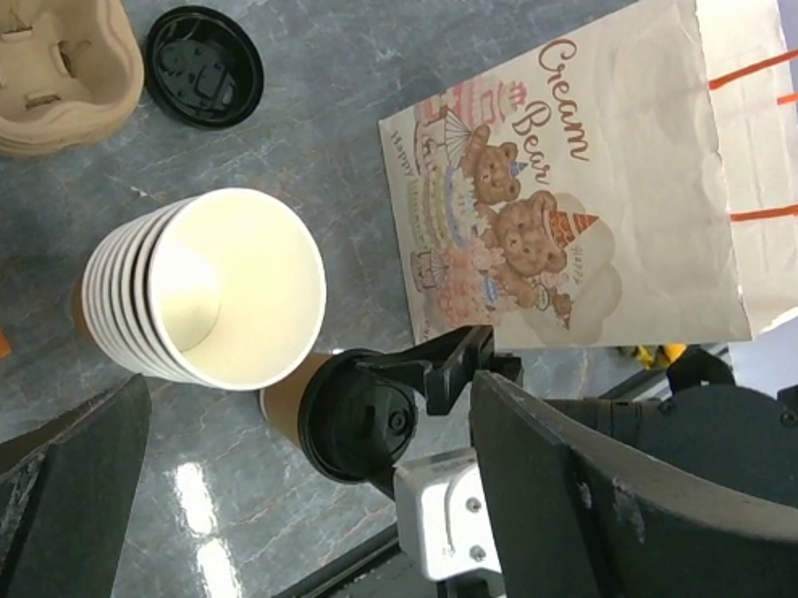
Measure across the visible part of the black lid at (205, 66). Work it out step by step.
Actual size ≈ 8.8 cm
Opposite edges: (205, 8), (205, 126)
Apparent size = 126 - 8 = 118 px
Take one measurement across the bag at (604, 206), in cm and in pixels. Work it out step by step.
Actual size ≈ 20.5 cm
Opposite edges: (598, 21), (609, 344)
Apparent size = √((609 - 598)² + (344 - 21)²) = 323 px
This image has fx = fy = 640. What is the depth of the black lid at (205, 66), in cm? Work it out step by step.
Depth = focal length · actual size / apparent size = 640 · 8.8 / 118 = 47.7 cm
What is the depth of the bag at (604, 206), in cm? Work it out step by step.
Depth = focal length · actual size / apparent size = 640 · 20.5 / 323 = 40.6 cm
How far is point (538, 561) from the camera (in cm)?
10.4
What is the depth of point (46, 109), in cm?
35.0
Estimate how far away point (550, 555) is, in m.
0.099
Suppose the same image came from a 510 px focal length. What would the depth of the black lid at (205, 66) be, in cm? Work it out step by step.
Depth = focal length · actual size / apparent size = 510 · 8.8 / 118 = 38.0 cm
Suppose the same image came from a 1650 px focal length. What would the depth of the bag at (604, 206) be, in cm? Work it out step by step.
Depth = focal length · actual size / apparent size = 1650 · 20.5 / 323 = 104.7 cm
